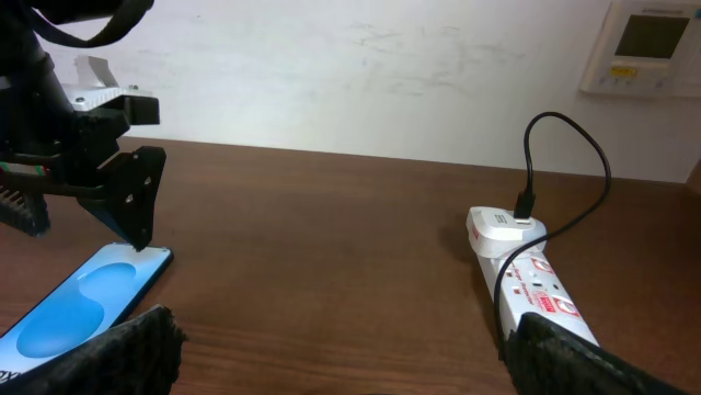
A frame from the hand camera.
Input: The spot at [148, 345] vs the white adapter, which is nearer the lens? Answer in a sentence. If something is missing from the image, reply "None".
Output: In the comparison between the spot at [148, 345] and the white adapter, the closer to the camera is the spot at [148, 345].
